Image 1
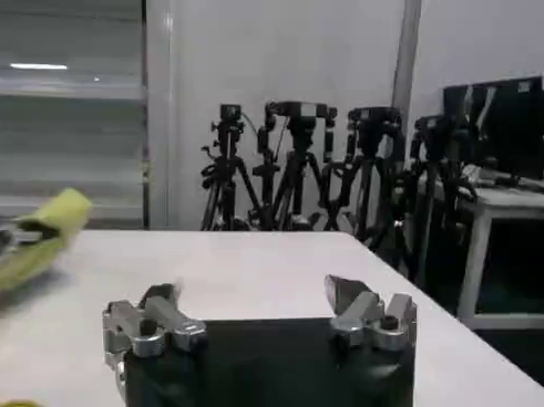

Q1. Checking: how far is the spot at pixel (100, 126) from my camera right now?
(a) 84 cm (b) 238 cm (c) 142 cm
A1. (c)

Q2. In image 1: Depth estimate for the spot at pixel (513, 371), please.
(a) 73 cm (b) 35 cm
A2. (b)

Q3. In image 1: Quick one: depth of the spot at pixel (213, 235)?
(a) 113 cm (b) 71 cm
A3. (b)

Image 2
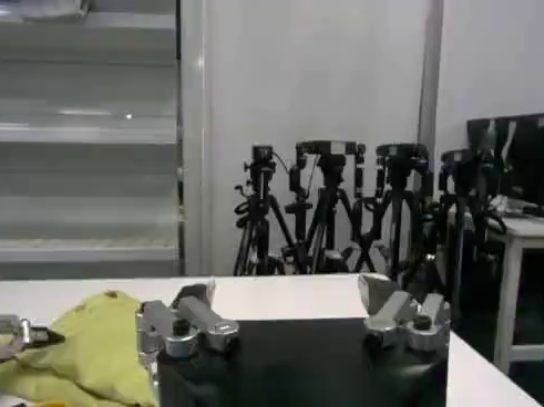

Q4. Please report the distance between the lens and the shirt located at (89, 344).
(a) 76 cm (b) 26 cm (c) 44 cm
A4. (c)

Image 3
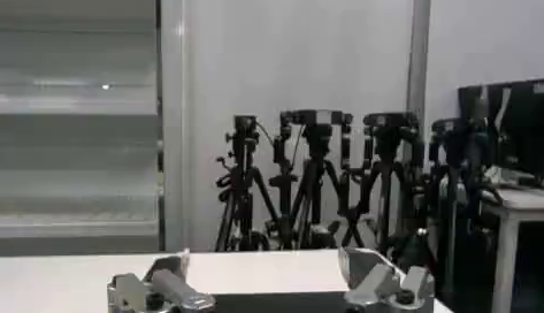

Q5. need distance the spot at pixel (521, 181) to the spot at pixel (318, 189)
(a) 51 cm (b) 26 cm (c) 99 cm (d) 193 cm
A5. (c)

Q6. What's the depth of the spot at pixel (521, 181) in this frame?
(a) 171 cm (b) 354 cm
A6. (a)

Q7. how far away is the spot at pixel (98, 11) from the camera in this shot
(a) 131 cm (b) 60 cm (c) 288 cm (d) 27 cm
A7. (a)

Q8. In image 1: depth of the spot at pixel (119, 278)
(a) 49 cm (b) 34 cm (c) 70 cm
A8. (a)

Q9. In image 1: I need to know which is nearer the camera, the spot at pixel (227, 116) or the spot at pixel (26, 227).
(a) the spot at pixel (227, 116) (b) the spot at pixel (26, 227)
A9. (b)

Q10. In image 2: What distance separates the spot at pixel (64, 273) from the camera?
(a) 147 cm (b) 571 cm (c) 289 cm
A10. (a)

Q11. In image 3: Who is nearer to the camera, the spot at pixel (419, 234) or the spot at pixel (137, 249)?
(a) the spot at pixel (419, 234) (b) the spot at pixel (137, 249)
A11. (a)

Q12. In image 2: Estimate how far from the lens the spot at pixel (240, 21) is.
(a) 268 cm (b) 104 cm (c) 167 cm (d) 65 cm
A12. (c)

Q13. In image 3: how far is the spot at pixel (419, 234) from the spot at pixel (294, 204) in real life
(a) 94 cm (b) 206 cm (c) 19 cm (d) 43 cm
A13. (d)

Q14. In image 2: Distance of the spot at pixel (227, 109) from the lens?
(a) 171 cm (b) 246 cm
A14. (a)

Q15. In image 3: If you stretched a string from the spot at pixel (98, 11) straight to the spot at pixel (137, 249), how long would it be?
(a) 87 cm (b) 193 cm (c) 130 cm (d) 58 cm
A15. (a)

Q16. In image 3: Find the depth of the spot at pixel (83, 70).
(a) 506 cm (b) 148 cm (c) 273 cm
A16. (b)

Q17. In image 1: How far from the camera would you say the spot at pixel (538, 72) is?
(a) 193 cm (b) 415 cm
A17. (a)

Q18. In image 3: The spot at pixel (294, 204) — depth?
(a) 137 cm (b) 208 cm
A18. (a)

